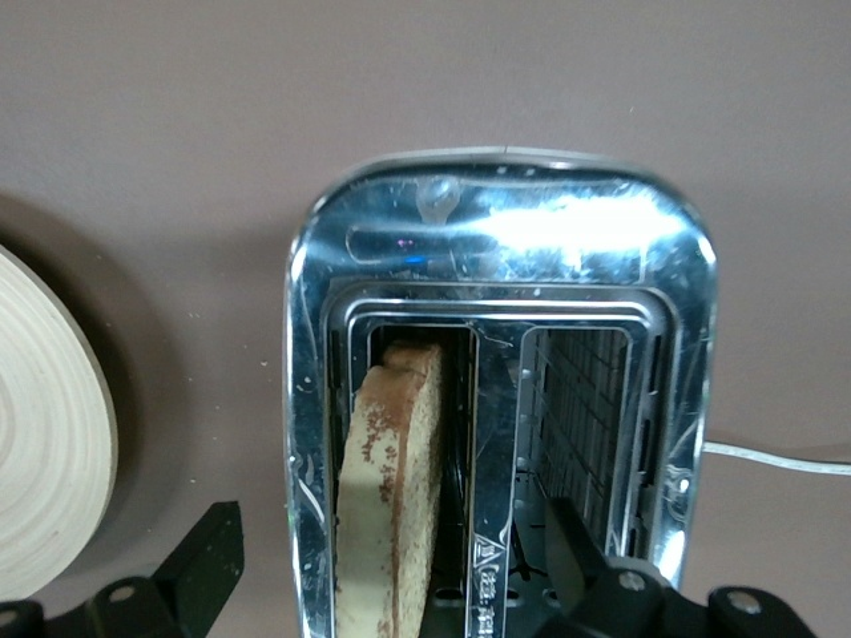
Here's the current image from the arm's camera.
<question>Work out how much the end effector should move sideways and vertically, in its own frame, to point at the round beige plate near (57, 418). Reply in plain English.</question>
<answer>Shift 239mm to the left and 27mm down.</answer>
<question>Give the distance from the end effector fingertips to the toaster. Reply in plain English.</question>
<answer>Distance is 94mm.</answer>
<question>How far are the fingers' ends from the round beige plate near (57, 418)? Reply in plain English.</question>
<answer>302mm in a straight line.</answer>
